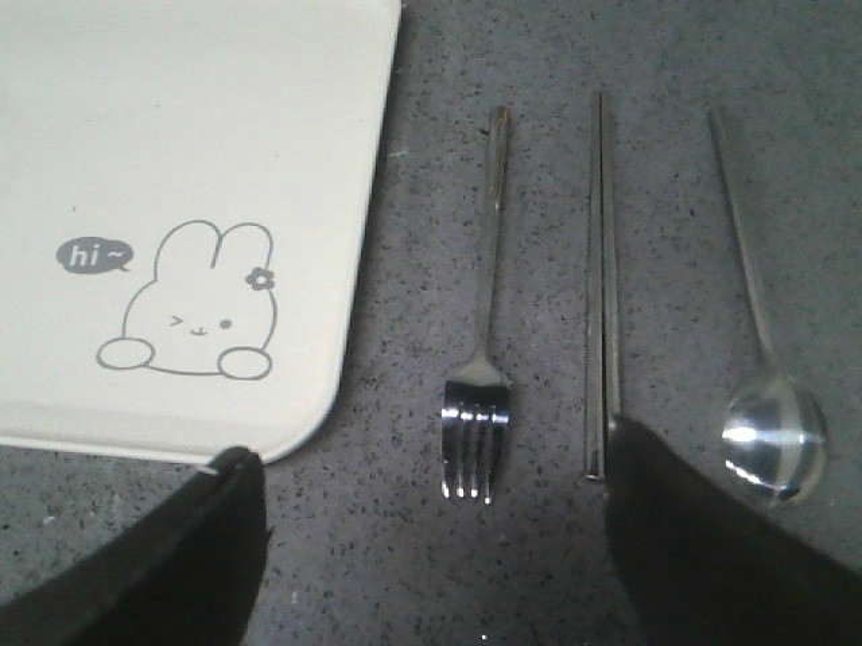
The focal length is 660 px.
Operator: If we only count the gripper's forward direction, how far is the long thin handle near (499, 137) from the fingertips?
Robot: 8.7 inches
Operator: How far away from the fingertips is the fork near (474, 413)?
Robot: 5.1 inches
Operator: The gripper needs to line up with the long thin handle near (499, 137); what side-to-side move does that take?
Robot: 1.1 inches right
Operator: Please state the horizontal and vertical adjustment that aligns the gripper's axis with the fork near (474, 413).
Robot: 0.5 inches right, 2.1 inches down
